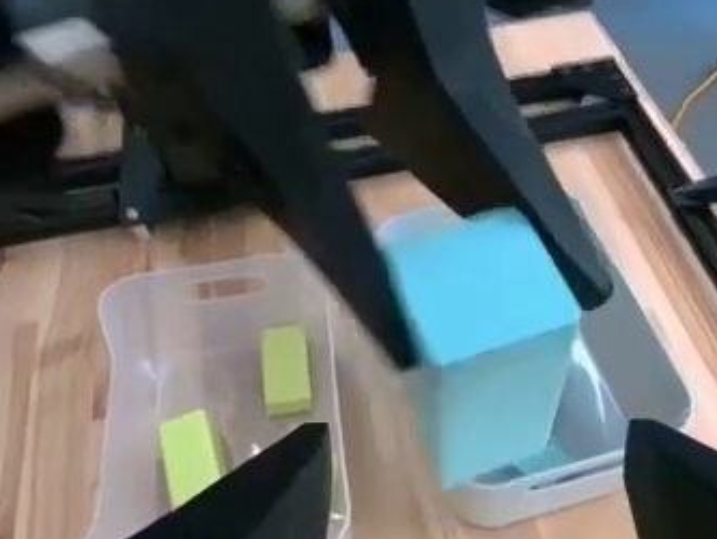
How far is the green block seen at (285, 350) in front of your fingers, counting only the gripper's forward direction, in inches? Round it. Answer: approximately 13 in
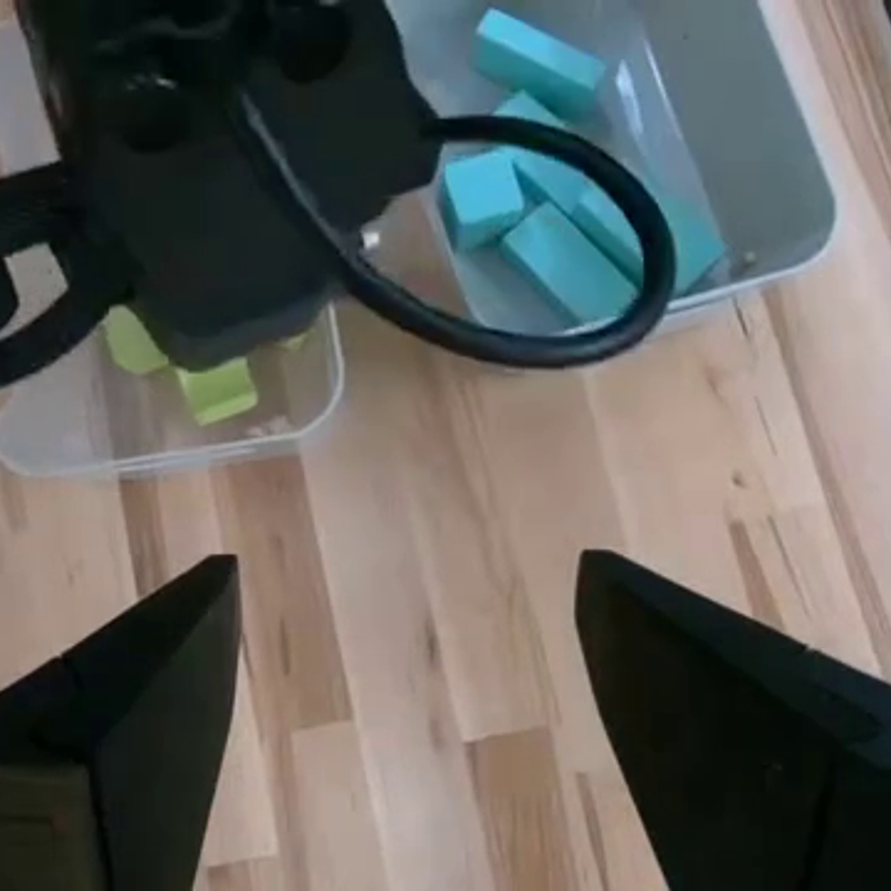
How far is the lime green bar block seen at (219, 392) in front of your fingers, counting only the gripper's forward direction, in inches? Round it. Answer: approximately 10 in
